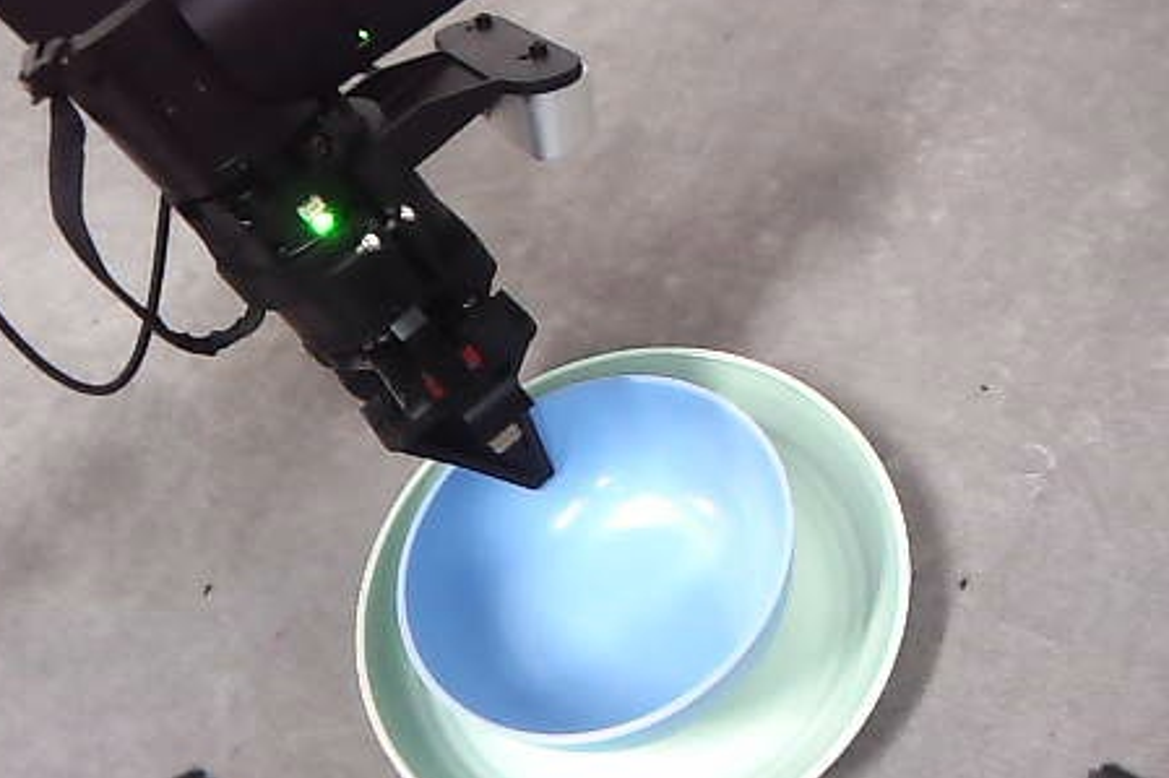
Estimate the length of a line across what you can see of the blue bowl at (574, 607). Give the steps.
True size: about 13.5 cm
Edge pixels: (443, 694), (761, 433)
Apparent size = sqrt((761 - 443)^2 + (694 - 433)^2) = 411 px
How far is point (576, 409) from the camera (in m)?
0.415
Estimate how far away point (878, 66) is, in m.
0.535
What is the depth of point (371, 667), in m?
0.417
